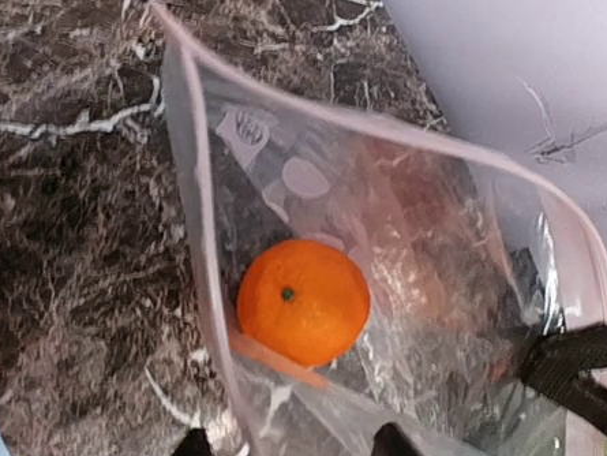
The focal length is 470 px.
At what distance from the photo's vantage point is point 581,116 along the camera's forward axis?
537 millimetres

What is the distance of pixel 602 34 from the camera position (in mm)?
476

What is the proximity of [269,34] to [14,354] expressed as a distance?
33.9 cm

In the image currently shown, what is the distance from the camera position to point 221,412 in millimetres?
281

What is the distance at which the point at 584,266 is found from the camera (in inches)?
4.18

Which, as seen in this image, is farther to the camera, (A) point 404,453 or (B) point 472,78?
(B) point 472,78

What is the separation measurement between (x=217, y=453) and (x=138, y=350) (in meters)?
0.084

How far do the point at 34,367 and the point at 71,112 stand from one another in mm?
157

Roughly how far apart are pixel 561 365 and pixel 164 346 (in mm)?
224

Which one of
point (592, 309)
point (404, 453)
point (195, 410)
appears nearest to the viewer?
point (404, 453)

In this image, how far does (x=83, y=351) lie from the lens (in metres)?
0.236

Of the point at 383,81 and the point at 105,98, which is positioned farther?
the point at 383,81

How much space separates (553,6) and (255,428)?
0.587 m

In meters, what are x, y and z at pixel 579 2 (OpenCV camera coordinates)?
(0.357, -0.280, 0.477)

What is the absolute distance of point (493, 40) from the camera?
57.1 centimetres

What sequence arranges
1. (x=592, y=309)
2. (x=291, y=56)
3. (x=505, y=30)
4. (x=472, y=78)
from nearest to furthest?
1. (x=592, y=309)
2. (x=291, y=56)
3. (x=505, y=30)
4. (x=472, y=78)

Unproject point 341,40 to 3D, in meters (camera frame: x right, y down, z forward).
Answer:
(0.043, -0.204, 0.482)

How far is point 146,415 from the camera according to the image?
0.249 m

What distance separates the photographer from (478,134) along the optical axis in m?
0.643

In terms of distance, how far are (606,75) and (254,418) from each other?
56.5 cm

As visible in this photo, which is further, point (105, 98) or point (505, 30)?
point (505, 30)

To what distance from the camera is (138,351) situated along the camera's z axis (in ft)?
0.845

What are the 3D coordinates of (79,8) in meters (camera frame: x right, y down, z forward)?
(-0.161, -0.156, 0.283)
